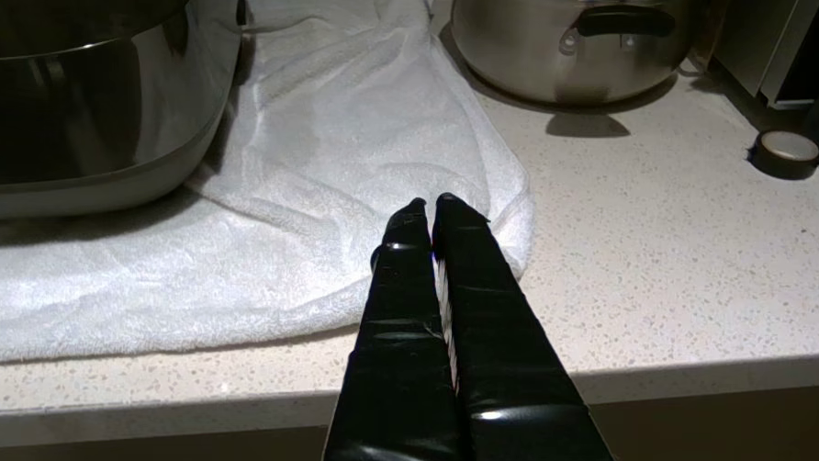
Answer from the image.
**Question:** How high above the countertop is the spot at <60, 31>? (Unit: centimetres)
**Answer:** It's 17.2 centimeters up.

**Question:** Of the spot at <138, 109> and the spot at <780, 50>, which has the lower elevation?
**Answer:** It's the spot at <780, 50>.

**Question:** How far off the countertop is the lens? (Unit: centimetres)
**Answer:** The camera is at 32.5 centimeters.

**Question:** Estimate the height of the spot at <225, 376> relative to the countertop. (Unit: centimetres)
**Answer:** It's 0.0 centimeters up.

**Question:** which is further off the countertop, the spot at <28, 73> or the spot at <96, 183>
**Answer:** The spot at <28, 73> is higher.

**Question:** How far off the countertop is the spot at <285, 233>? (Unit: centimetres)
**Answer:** Its height is 1.5 centimeters.

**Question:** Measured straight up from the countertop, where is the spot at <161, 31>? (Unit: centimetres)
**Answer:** It's 15.3 centimeters up.

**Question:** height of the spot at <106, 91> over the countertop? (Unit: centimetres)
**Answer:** It's 13.2 centimeters up.

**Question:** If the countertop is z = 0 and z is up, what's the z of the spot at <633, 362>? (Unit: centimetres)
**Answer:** It's 0.0 centimeters up.

